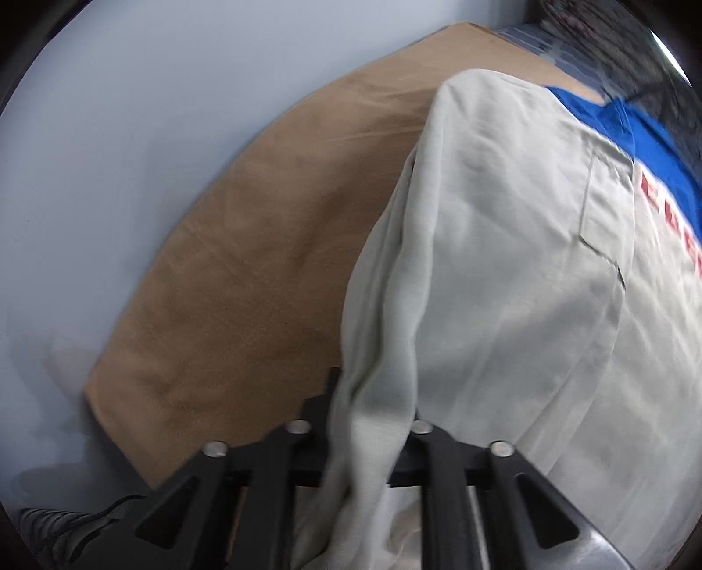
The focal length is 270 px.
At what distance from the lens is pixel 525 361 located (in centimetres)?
11.0

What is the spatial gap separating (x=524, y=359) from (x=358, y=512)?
4.04 inches

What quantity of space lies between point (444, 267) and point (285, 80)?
0.187 metres

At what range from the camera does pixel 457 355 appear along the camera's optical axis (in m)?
0.109

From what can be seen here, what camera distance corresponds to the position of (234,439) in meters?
0.131

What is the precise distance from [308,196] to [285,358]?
88 mm

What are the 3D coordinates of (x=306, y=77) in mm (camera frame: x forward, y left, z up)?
(165, 38, 184)

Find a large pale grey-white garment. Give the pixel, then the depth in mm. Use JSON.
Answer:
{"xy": [504, 272], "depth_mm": 117}

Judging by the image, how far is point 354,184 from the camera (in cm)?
14.0

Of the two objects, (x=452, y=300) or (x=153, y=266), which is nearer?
(x=452, y=300)

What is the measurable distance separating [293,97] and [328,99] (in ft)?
0.141

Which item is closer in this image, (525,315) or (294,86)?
(525,315)

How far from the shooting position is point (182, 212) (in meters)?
0.169

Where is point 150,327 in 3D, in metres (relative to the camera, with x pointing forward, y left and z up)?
(0.149, 0.141, -0.020)

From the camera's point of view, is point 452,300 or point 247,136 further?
point 247,136

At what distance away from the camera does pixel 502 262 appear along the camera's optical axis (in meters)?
0.118

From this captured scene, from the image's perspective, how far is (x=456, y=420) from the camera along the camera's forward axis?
4.23 inches

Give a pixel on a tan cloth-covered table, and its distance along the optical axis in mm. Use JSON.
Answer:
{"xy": [246, 280], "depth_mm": 138}

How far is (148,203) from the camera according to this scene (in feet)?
0.458
